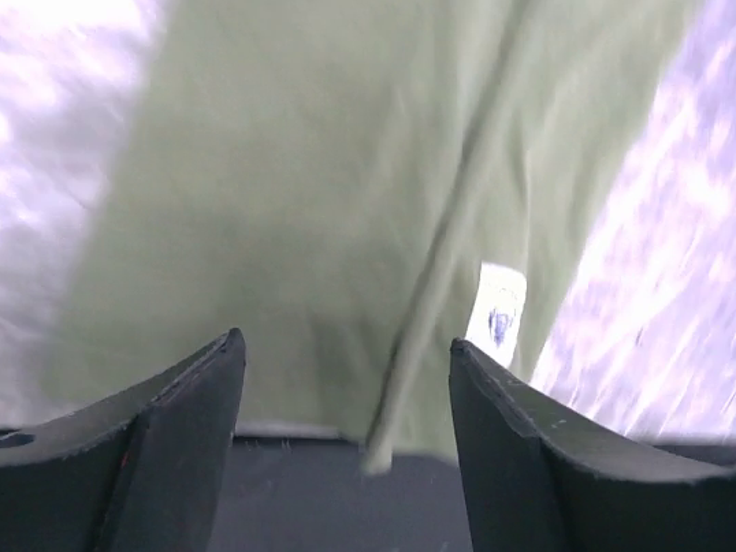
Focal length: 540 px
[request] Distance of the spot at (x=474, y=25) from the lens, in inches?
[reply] 9 inches.
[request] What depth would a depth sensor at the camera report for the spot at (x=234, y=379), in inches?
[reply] 5 inches.
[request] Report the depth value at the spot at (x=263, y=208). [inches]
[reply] 8 inches.
